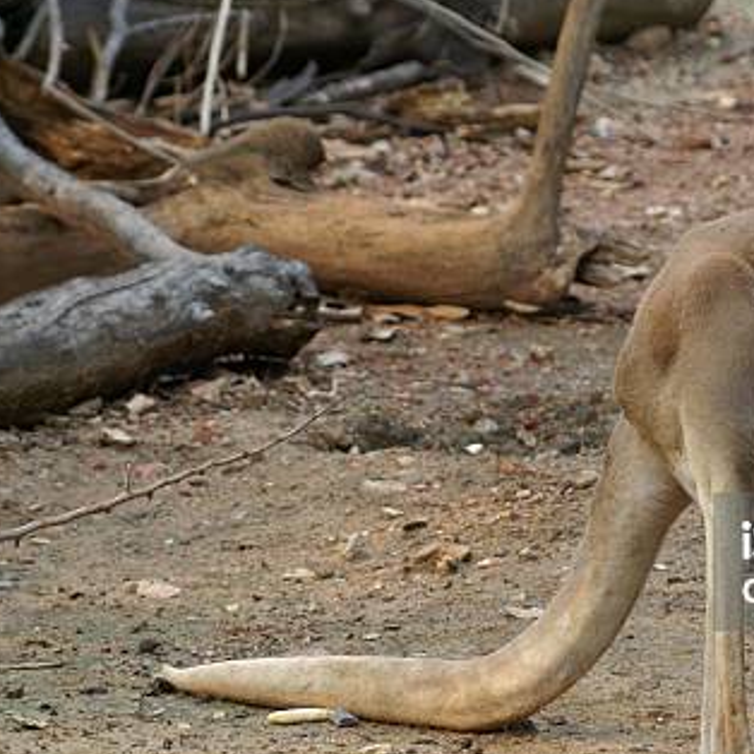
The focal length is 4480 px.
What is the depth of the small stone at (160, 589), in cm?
1095.7
